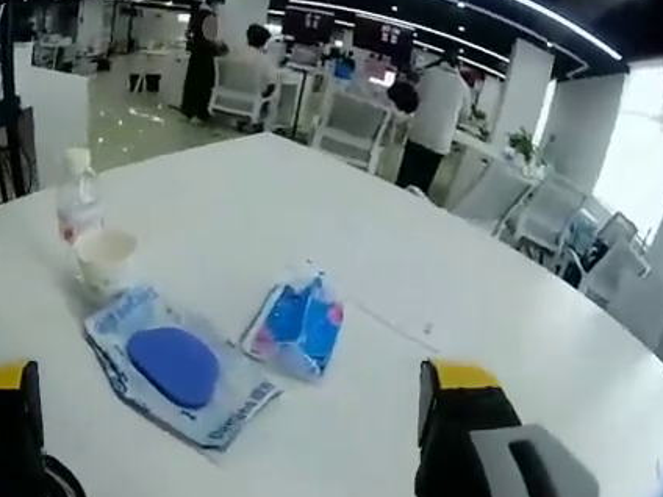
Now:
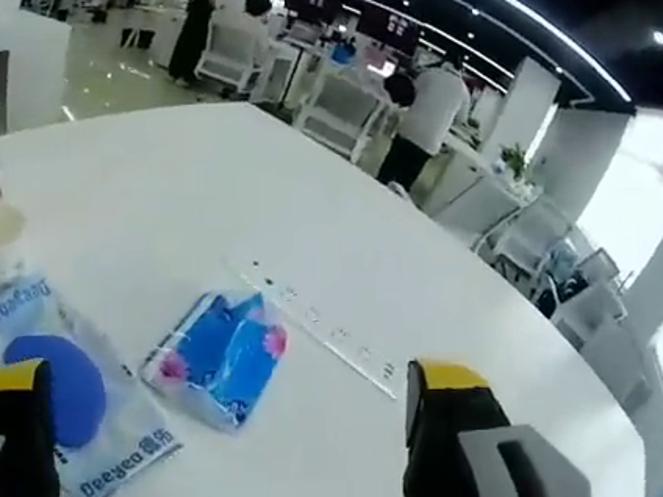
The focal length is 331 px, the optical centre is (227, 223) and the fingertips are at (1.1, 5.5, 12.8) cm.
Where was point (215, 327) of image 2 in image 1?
[288, 308]
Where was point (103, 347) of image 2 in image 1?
[209, 329]
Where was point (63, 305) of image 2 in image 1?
[169, 304]
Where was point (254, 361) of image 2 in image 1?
[323, 328]
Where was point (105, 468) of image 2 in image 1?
[227, 416]
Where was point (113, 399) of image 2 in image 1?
[224, 365]
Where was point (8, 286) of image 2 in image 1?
[120, 295]
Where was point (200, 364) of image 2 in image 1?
[284, 334]
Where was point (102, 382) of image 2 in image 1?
[213, 354]
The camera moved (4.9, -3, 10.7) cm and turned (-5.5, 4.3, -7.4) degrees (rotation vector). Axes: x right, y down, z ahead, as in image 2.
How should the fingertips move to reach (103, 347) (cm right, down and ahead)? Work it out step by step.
In image 1: (209, 329)
Lens distortion: too large to triangulate
Depth by eye ≈ 26.9 cm
Right of the camera ≈ -11.2 cm
Down from the camera ≈ 11.3 cm
From the fingertips = (right, down, depth) - fingertips = (-11.2, 11.3, 26.9) - (1.1, 5.5, 12.8) = (-12.3, 5.8, 14.1) cm
Between the fingers? no
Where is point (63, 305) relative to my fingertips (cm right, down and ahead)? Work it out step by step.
In image 1: (169, 304)
Lens distortion: too large to triangulate
Depth by eye ≈ 28.7 cm
Right of the camera ≈ -16.0 cm
Down from the camera ≈ 8.0 cm
From the fingertips = (right, down, depth) - fingertips = (-16.0, 8.0, 28.7) - (1.1, 5.5, 12.8) = (-17.1, 2.5, 15.9) cm
Between the fingers? no
